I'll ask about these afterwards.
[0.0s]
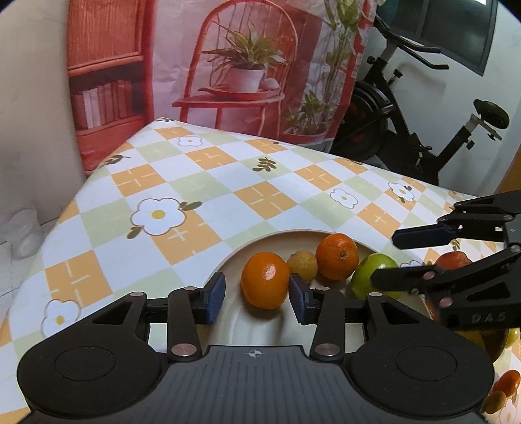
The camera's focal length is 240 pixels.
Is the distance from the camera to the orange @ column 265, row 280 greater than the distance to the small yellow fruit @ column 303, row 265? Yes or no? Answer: no
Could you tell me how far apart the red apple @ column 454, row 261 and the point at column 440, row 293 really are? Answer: 135 millimeters
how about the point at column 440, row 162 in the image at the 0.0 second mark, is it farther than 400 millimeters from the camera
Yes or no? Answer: yes
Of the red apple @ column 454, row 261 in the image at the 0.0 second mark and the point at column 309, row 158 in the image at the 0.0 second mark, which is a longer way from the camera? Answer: the point at column 309, row 158 in the image at the 0.0 second mark
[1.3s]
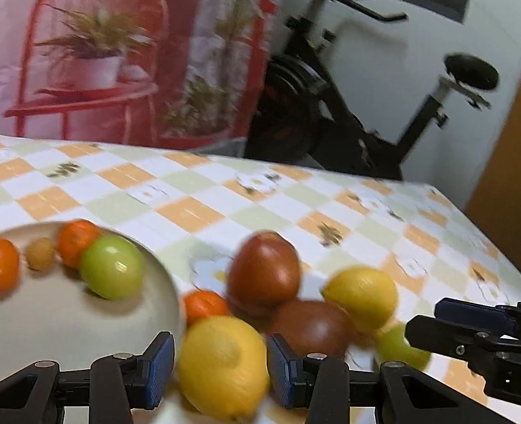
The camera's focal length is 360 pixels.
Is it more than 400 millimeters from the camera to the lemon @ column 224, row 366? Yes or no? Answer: no
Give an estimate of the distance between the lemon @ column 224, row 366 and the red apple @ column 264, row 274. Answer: 90 millimeters
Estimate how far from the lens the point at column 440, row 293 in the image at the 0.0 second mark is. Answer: 104 millimeters
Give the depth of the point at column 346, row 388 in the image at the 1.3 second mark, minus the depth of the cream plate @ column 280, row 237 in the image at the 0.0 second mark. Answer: -126 millimeters
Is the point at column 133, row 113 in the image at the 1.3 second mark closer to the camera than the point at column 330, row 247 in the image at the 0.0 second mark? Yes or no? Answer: no
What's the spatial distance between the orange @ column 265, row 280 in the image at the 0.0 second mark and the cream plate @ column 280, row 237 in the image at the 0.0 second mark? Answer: 55 millimeters
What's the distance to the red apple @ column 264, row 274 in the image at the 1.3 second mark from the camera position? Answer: 255 millimeters
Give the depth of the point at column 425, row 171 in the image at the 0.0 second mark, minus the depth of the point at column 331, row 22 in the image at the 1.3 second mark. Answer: -448 millimeters
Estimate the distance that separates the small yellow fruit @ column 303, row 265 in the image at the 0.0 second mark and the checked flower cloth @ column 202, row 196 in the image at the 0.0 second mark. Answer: 141 millimeters
